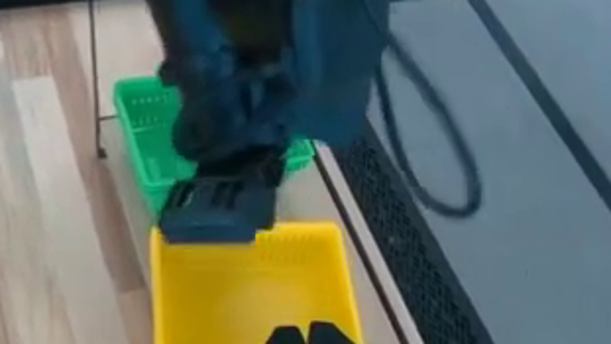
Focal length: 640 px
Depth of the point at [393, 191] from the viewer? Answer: 1.081 metres.
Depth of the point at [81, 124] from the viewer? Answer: 0.659 metres.
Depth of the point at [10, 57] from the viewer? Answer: 0.683 metres.
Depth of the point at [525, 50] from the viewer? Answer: 2.384 metres.
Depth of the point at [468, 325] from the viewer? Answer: 0.971 metres.
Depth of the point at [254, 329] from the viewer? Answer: 0.522 metres.
